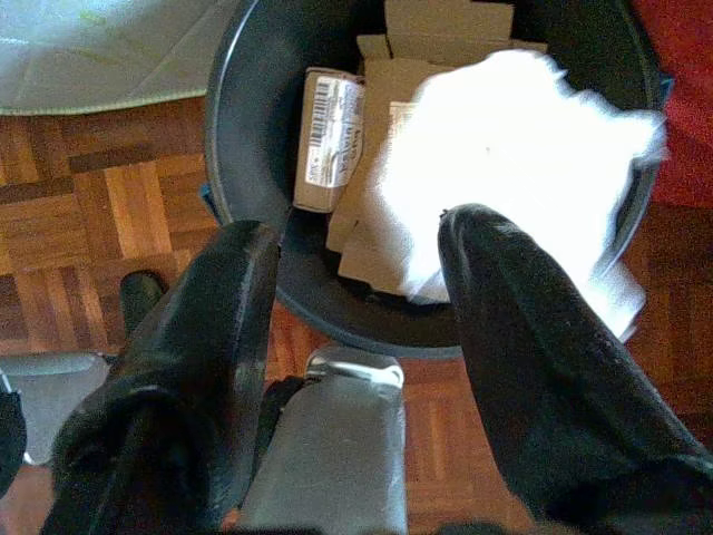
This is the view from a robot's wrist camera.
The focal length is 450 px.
Question: What depth does the camera see the spot at pixel 290,175 at in inches?
Answer: 16.4 inches.

Question: Could you estimate how much farther the bin at 240,146 is from the camera than the spot at pixel 300,476 in inches?
Answer: 6.1 inches.

Question: Let me check the distance from the bin at 240,146 to the spot at pixel 300,476. [inches]
Answer: 9.5 inches.

Question: Depth reading at the spot at pixel 623,204 in inches?
Answer: 11.1 inches.

Question: More than 20 inches between the camera and the spot at pixel 98,294?
Answer: Yes.

Question: Between the spot at pixel 89,58 and the spot at pixel 148,173, which is nearer the lens?
Answer: The spot at pixel 89,58.

